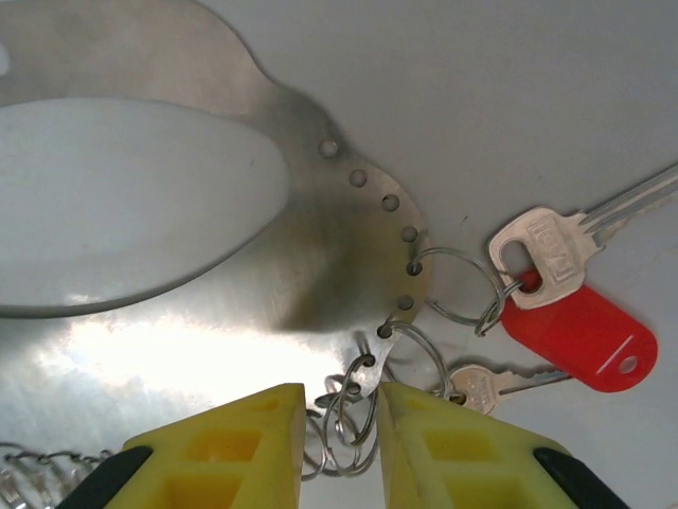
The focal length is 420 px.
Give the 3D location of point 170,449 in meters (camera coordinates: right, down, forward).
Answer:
(-0.026, 0.030, 0.064)

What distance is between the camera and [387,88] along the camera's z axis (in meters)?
0.092

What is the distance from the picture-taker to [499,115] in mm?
94

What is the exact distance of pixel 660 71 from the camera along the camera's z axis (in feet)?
0.298

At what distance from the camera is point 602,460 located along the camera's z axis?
132 millimetres

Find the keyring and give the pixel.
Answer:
[43, 459]

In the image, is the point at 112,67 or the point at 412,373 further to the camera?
the point at 412,373

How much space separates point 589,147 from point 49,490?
188mm

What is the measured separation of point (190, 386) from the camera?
12.0cm

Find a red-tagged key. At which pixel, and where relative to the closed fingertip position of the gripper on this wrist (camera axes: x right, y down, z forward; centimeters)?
(577, 330), offset (6.3, -1.3, 1.7)

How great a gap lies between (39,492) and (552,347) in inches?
6.53

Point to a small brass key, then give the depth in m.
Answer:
(494,382), 0.120 m

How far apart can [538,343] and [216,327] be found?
8.8 cm

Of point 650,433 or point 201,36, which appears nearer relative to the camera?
point 201,36

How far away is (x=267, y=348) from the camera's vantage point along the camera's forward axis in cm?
11.6

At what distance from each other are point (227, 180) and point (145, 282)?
0.036 meters

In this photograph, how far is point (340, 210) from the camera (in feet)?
0.334

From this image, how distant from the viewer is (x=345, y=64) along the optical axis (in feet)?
0.295

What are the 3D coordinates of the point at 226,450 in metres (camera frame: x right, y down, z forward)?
(-0.020, 0.035, 0.074)
